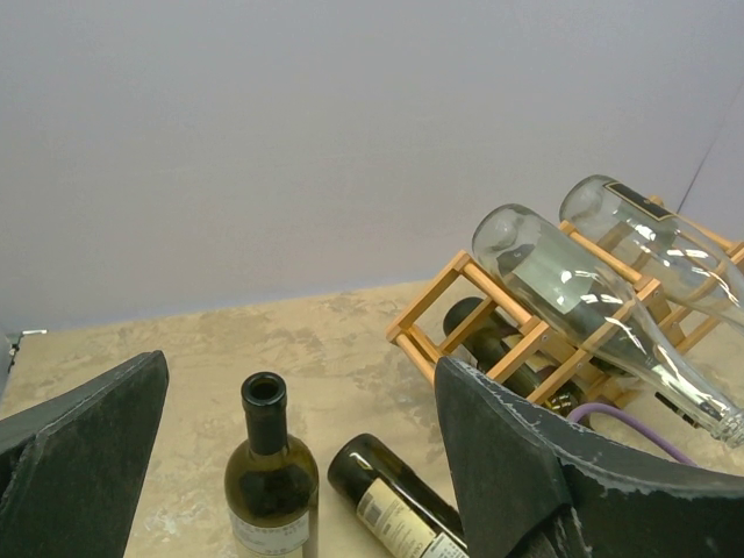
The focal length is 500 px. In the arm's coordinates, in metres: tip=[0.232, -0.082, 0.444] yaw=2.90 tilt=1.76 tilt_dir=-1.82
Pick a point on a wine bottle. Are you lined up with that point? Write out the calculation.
Wine bottle: at (272, 470)
Spot straight below the gripper: below the image
Error right in the image ≈ -0.029 m
Error up in the image ≈ 0.103 m
Image right, in the arm's axes = (cos(yaw), sin(yaw)) = (cos(2.90), sin(2.90)) = (-0.971, 0.239)
Image up, in the arm's axes = (-sin(yaw), cos(yaw)) = (-0.239, -0.971)
Move = error right × image right + error up × image up = -0.029 × (-0.971, 0.239) + 0.103 × (-0.239, -0.971) = (0.004, -0.107) m
New position = tip + move = (0.232, -0.082) + (0.004, -0.107) = (0.236, -0.189) m
Distance to move = √(0.004² + (-0.107)²) = 0.107 m
Lined up (within 0.02 m)? 0.107 ≥ 0.02, so no
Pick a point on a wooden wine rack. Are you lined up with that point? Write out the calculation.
Wooden wine rack: at (542, 342)
Spot straight below the gripper: below the image
Error right in the image ≈ 0.208 m
Error up in the image ≈ 0.225 m
Image right, in the arm's axes = (cos(yaw), sin(yaw)) = (cos(2.90), sin(2.90)) = (-0.971, 0.239)
Image up, in the arm's axes = (-sin(yaw), cos(yaw)) = (-0.239, -0.971)
Move = error right × image right + error up × image up = 0.208 × (-0.971, 0.239) + 0.225 × (-0.239, -0.971) = (-0.256, -0.169) m
New position = tip + move = (0.232, -0.082) + (-0.256, -0.169) = (-0.024, -0.251) m
Distance to move = √((-0.256)² + (-0.169)²) = 0.307 m
Lined up (within 0.02 m)? 0.307 ≥ 0.02, so no
